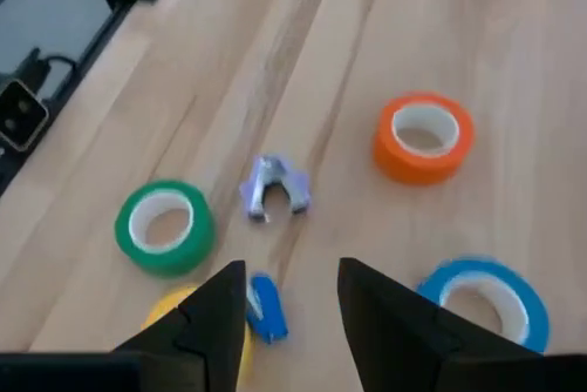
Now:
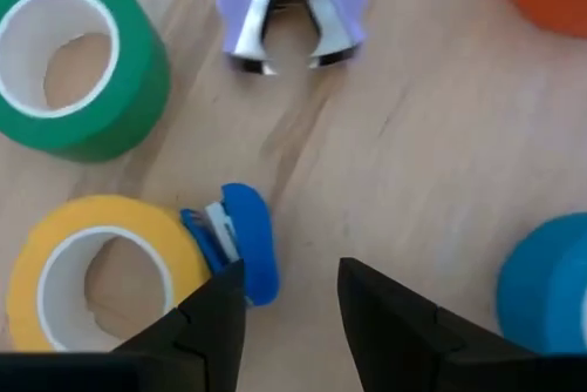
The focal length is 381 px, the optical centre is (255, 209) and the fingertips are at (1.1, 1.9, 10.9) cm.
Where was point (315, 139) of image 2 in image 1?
[296, 252]
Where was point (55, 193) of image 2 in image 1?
[154, 294]
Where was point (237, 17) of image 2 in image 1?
[249, 194]
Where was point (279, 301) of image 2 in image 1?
[289, 341]
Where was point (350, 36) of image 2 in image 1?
[305, 200]
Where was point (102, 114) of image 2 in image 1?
[184, 248]
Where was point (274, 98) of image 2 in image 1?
[272, 233]
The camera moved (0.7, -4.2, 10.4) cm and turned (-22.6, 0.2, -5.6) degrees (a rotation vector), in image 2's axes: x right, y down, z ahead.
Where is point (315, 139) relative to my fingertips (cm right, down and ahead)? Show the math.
Match in image 1: (296, 252)
Lens distortion: small
Corrected for the turn = (296, 252) rotated by (22.6, -0.2, 5.6) degrees = (299, 103)
Disparity in y = 103 − 139 = -36 px
Pixels from centre = 103 − 209 = -106 px
Depth = (focal length × move down − pixels from centre × move ahead) / disparity = (381 × (-4.2) − (-106) × 10.4) / (-36) = (-1600.2 − (-1102.4)) / (-36) = -497.8 / (-36) = 13.8 cm
Right of the camera = (x − centre x) × depth / focal length = (315 − 255) × 13.8 / 381 = 2.2 cm
Down from the camera = (y − centre y) × depth / focal length = (139 − 209) × 13.8 / 381 = -2.5 cm
Offset = (right, down, depth) − fingertips = (2.2, -2.5, 13.8) − (1.1, 1.9, 10.9) = (1.1, -4.4, 2.9) cm
If I closed now, would that point be between the fingertips? no
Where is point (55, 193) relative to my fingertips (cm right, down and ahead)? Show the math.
Match in image 1: (154, 294)
Lens distortion: small
Corrected for the turn = (154, 294) rotated by (22.6, -0.2, 5.6) degrees = (153, 132)
Disparity in x = 153 − 55 = 98 px
Pixels from centre = 153 − 255 = -102 px
Depth = (focal length × move right − pixels from centre × move ahead) / disparity = (381 × 0.7 − (-102) × 10.4) / 98 = (266.7 − (-1060.8)) / 98 = 1327.5 / 98 = 13.5 cm
Right of the camera = (x − centre x) × depth / focal length = (55 − 255) × 13.5 / 381 = -7.1 cm
Down from the camera = (y − centre y) × depth / focal length = (193 − 209) × 13.5 / 381 = -0.6 cm
Offset = (right, down, depth) − fingertips = (-7.1, -0.6, 13.5) − (1.1, 1.9, 10.9) = (-8.2, -2.5, 2.6) cm
If I closed now, would that point be between the fingertips? no
